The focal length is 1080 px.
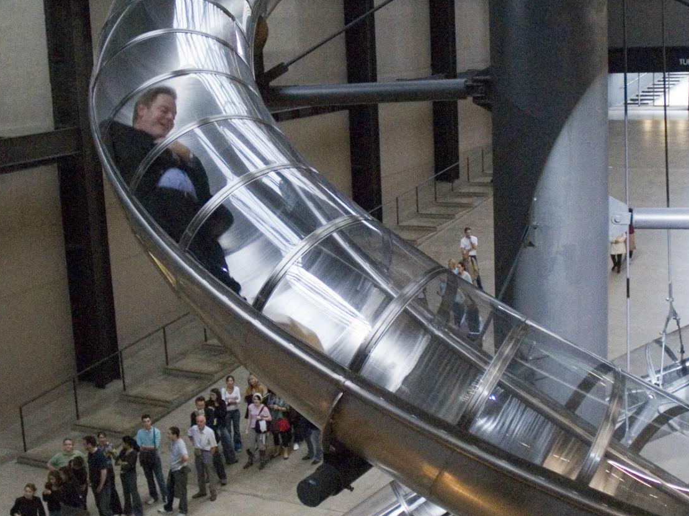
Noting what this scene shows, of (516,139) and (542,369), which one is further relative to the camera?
(516,139)

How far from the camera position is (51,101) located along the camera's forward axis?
19150 millimetres

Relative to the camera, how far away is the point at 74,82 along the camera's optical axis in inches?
742

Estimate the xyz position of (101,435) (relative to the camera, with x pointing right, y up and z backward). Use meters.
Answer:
(-3.38, -2.47, -15.27)

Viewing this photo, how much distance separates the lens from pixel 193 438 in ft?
48.9

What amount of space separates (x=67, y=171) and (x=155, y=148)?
13903 millimetres

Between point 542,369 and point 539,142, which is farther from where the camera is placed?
point 539,142

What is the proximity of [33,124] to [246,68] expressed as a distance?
1269cm

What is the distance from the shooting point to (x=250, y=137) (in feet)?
19.2

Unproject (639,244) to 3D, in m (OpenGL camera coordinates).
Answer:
(7.15, 0.33, -25.87)

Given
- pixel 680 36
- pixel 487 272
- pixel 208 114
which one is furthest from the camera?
pixel 680 36

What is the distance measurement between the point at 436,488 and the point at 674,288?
1828 centimetres

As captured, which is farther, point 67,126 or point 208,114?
point 67,126

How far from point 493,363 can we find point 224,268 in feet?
4.35

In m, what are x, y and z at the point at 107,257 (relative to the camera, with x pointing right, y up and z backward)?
(-4.24, 0.01, -19.63)

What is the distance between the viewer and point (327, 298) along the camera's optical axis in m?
4.94

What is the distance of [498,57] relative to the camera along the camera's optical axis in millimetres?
6256

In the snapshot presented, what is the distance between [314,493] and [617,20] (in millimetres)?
31031

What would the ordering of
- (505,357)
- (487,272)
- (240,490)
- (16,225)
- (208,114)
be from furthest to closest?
(487,272) → (16,225) → (240,490) → (208,114) → (505,357)

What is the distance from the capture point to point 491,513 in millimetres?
4287

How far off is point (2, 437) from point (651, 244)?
15418 millimetres

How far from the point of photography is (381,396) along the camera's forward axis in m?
4.34

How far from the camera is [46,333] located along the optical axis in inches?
754
